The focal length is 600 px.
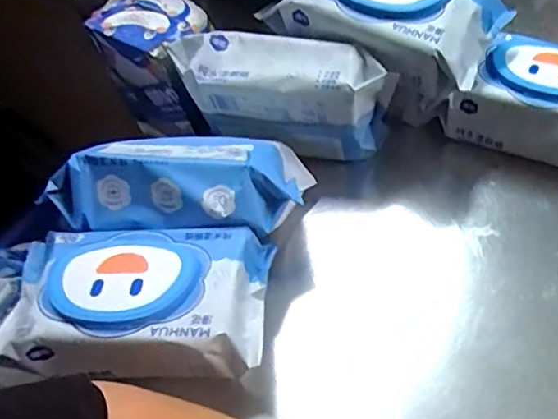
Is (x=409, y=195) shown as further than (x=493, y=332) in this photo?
Yes

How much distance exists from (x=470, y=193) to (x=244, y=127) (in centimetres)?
22.0

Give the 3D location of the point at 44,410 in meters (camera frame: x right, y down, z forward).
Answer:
(-0.120, 0.104, 0.323)

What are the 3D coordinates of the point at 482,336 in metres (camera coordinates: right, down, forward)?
(0.157, 0.098, 0.439)

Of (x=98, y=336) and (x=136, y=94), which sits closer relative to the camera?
(x=98, y=336)

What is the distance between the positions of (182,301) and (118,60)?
11.61 inches

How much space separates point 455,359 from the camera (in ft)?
1.441

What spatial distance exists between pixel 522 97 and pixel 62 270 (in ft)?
1.313

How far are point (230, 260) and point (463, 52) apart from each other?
0.841 feet

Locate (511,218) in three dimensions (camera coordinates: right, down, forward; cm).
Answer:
(20.5, 0.8, 50.5)

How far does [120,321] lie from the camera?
0.423 meters

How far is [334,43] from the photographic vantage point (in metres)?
0.520

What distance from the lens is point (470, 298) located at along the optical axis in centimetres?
46.3

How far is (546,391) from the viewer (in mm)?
398

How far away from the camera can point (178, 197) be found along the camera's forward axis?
47.2 centimetres

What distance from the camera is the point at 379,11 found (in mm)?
496

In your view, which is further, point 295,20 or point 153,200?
point 295,20

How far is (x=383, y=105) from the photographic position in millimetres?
538

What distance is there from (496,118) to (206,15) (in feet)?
0.973

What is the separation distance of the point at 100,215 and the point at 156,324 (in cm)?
11.5

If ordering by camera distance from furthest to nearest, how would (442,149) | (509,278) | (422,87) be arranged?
(442,149) → (422,87) → (509,278)

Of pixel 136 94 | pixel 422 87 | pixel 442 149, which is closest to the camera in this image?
pixel 422 87

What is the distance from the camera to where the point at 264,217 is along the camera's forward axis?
1.539ft
